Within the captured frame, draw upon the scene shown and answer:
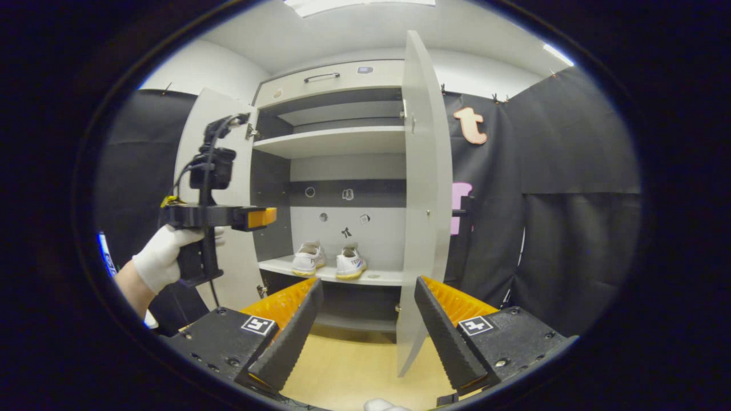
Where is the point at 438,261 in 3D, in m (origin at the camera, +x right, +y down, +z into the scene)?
(0.068, 0.056, 0.159)

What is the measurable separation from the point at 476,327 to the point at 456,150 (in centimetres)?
103.8

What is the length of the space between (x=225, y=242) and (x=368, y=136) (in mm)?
530

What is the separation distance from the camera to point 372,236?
28.44 inches

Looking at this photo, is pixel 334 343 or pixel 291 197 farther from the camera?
pixel 291 197

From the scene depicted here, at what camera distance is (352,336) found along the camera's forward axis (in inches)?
21.32

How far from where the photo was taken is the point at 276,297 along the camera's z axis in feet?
0.341

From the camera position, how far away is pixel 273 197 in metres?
0.640

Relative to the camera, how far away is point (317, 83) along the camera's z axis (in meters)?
0.418

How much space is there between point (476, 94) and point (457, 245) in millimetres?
1146

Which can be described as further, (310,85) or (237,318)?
(310,85)

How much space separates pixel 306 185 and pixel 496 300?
4.587ft

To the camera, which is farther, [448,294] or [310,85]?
[310,85]

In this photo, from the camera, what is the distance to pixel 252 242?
1.622 feet

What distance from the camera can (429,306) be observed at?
0.105 m

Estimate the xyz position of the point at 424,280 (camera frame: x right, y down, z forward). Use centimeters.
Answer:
(4.8, 6.7, 13.7)

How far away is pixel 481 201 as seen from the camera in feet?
2.838

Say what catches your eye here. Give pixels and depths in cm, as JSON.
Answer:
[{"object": "grey shoe cabinet", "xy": [331, 77], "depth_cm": 41.0}]
